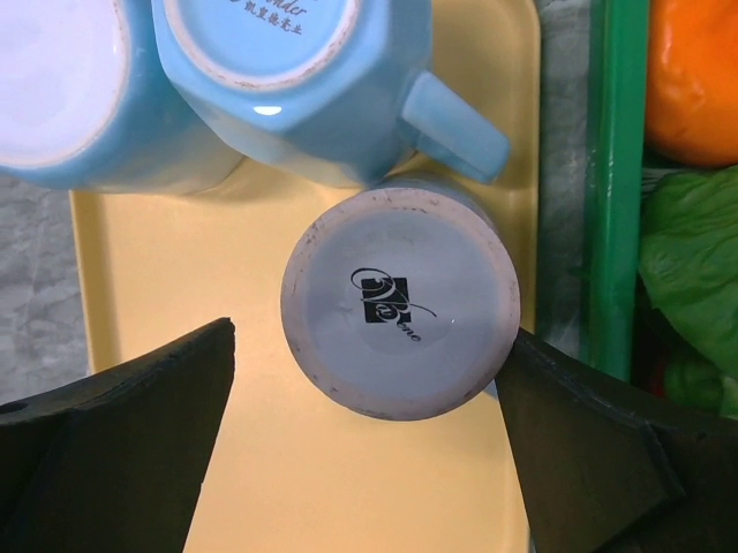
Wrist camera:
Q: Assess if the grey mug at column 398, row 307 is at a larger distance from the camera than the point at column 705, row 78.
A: no
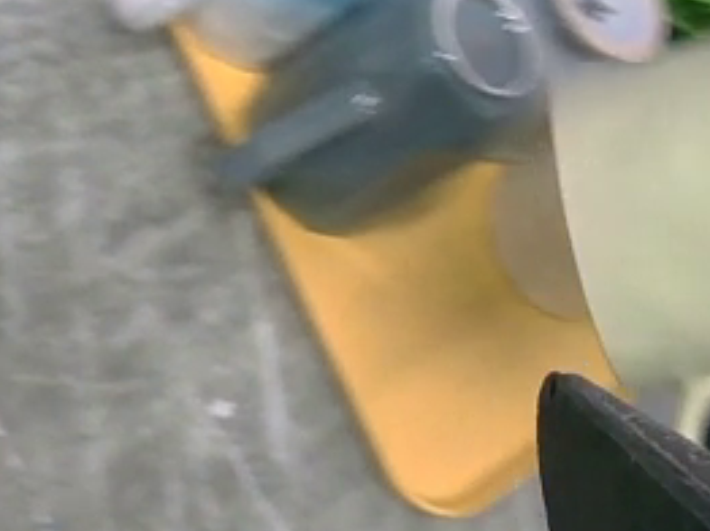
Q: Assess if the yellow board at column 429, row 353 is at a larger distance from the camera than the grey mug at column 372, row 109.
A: yes
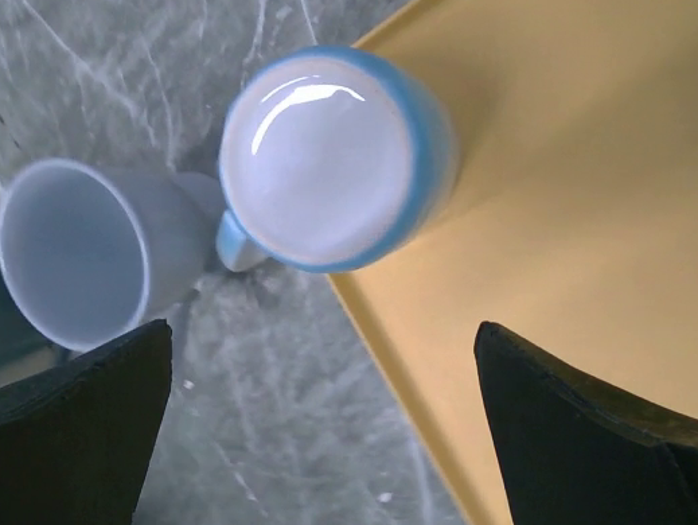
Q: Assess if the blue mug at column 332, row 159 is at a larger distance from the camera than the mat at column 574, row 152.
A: no
